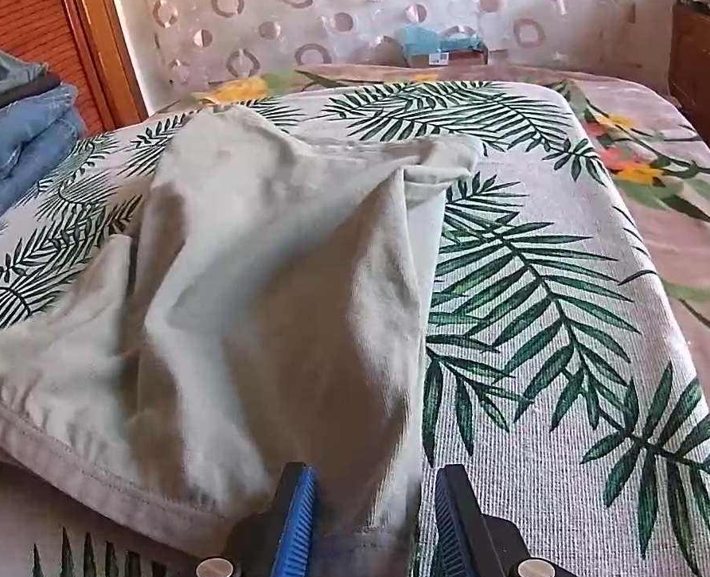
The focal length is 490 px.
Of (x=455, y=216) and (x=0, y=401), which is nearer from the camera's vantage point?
(x=0, y=401)

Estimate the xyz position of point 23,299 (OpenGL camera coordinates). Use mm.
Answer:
(-201, 0, -249)

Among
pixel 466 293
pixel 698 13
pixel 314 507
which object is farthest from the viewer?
pixel 698 13

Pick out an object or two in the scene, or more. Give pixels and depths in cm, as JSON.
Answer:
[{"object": "pants", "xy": [267, 290], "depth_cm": 18.2}, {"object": "bed", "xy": [578, 306], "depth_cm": 17.3}]

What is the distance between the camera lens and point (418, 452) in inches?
4.51

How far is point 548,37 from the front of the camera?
1768mm

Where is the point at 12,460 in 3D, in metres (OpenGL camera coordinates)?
(-0.119, -0.054, -0.131)

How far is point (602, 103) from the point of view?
1.058 meters

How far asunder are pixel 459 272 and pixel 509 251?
26 millimetres

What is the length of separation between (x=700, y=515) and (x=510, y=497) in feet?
0.187

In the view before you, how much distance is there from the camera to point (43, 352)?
0.151 m

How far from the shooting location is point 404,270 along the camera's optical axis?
0.155 meters

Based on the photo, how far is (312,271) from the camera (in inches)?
6.99

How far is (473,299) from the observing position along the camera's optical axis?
18.5cm

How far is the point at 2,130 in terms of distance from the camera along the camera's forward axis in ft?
1.216

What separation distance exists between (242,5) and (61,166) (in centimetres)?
187.9

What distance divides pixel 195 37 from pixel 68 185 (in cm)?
205.1

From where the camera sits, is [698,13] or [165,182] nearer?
[165,182]
